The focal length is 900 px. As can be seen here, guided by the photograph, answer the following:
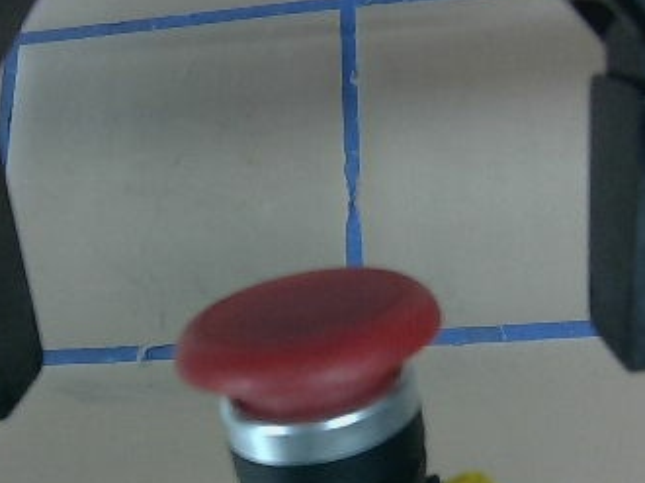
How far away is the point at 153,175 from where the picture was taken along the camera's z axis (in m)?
0.59

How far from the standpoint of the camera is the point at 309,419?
12.8 centimetres

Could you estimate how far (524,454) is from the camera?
0.49 meters

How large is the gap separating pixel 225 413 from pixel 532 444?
15.55 inches

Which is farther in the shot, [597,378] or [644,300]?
[597,378]

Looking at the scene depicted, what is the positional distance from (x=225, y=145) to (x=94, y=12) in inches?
5.85

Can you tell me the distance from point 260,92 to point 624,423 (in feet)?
1.01

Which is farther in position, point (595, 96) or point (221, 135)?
point (221, 135)

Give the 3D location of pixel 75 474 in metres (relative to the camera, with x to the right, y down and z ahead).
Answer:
(-0.146, 0.137, 0.521)

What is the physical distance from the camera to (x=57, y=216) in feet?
1.93

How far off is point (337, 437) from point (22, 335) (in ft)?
0.16

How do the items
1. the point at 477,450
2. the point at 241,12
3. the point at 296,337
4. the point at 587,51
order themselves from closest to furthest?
the point at 296,337
the point at 477,450
the point at 587,51
the point at 241,12

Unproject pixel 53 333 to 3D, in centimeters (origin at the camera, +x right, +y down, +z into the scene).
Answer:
(-16.7, 5.7, 55.7)

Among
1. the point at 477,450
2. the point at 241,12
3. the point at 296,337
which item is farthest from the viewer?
the point at 241,12

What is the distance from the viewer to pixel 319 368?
0.411 ft

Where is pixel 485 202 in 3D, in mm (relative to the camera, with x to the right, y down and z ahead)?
(99, -23, 556)

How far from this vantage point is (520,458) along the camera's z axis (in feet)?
1.62

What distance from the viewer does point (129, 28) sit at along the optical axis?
640 mm

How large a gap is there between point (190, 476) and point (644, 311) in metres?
0.42

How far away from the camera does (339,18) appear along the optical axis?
24.43 inches

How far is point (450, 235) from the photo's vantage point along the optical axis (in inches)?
21.67

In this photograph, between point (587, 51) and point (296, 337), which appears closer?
point (296, 337)

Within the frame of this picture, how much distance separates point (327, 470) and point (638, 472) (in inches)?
15.76
